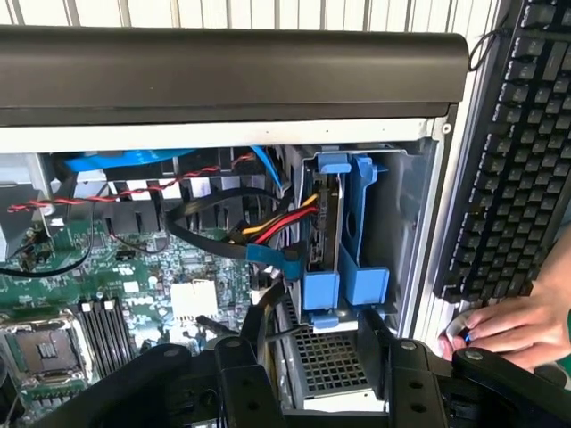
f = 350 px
Which one is more in the foreground, the spot at (509, 79) or the disk located at (326, 223)?
The disk located at (326, 223), I think.

Which one is more in the foreground, the spot at (359, 96) or the black keyboard located at (527, 152)?
The spot at (359, 96), I think.

Which one is more in the foreground, the spot at (384, 144) or the spot at (31, 358)?
The spot at (384, 144), I think.

Which one is more in the foreground, the spot at (219, 185) or the spot at (28, 109)?
The spot at (28, 109), I think.

